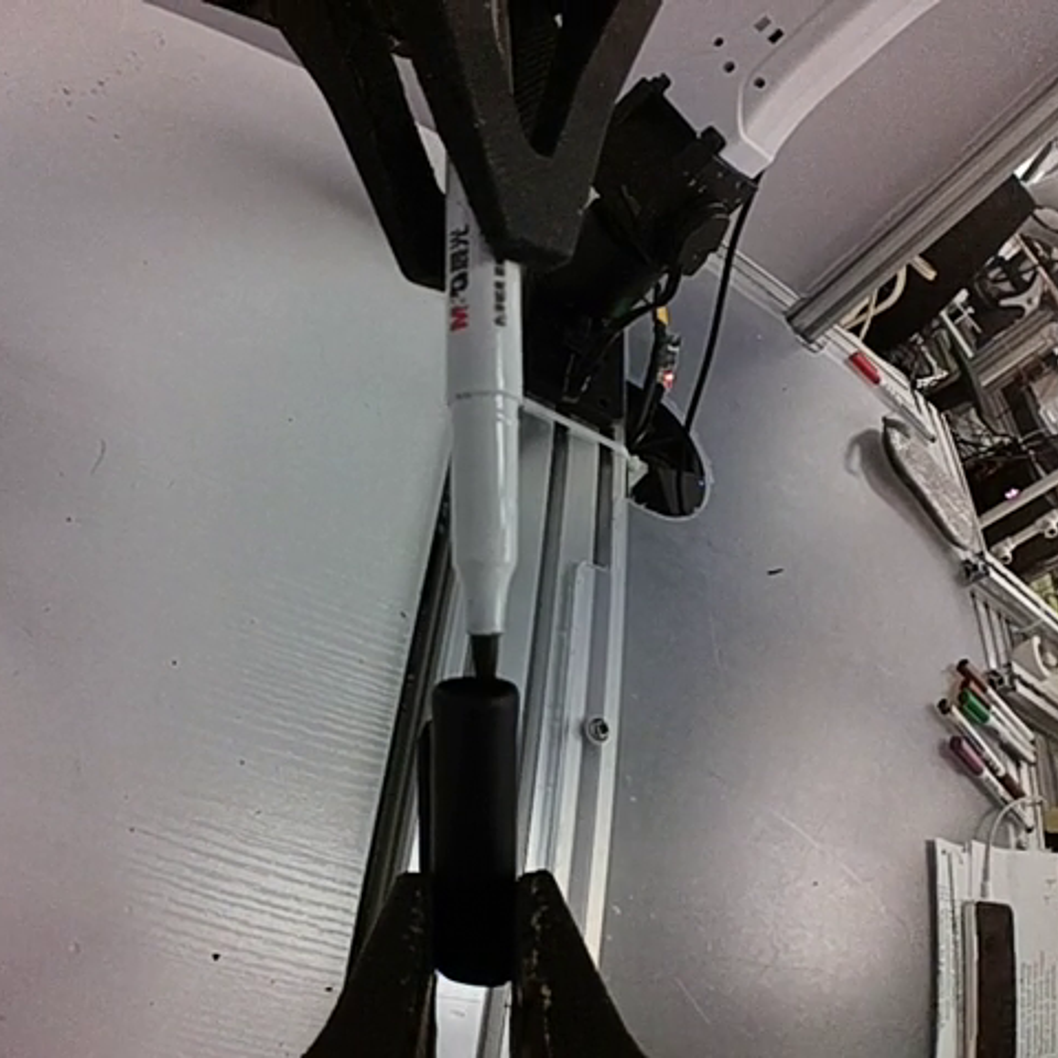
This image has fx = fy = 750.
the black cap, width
roughly 0.011 m
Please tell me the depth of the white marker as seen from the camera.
roughly 0.092 m
